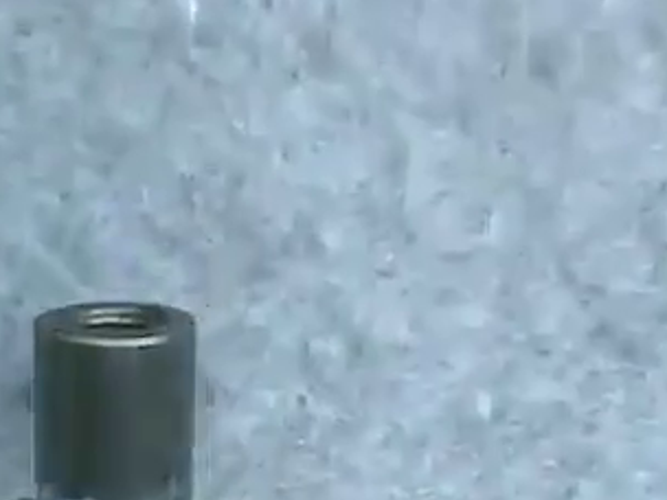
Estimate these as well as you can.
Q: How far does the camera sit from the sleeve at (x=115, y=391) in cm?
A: 10.1 cm.
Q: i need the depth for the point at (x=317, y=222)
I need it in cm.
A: 12.5 cm.
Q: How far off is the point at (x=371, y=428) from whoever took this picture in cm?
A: 13.2 cm.
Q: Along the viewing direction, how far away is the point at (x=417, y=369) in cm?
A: 13.1 cm.
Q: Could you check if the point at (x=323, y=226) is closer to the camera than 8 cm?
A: No.
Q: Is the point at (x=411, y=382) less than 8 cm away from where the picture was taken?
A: No.
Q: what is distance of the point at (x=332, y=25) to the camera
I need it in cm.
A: 12.1 cm.
